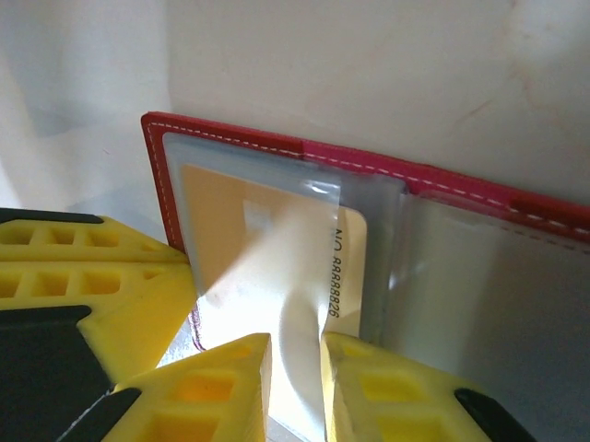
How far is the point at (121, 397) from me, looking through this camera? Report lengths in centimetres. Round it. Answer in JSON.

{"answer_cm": 6}

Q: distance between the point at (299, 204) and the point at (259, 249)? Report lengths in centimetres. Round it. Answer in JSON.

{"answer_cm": 2}

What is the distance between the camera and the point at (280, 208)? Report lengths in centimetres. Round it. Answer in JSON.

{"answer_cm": 8}

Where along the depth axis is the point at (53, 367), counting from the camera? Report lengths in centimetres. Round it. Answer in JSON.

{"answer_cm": 9}

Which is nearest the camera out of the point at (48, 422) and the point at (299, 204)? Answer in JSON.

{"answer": "point at (299, 204)"}

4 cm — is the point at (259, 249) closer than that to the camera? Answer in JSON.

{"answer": false}

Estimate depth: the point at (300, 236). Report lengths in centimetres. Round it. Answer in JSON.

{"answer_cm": 8}

